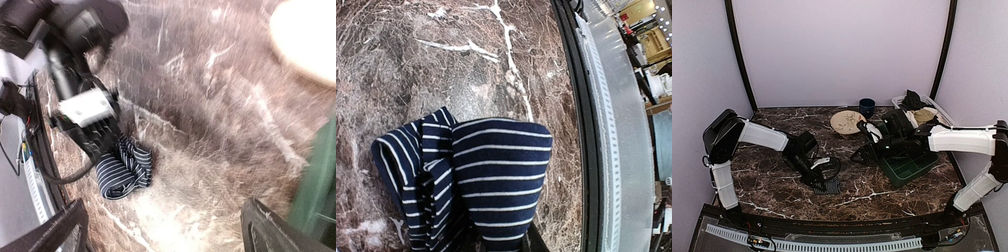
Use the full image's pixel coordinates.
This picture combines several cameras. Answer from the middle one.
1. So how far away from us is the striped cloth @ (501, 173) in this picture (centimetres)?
I'd say 6.9 centimetres.
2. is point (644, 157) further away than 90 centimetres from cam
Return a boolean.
False
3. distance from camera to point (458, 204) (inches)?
Roughly 3.3 inches.
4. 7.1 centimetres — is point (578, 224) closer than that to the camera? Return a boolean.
False
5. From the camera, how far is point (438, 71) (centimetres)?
The depth is 11.6 centimetres.
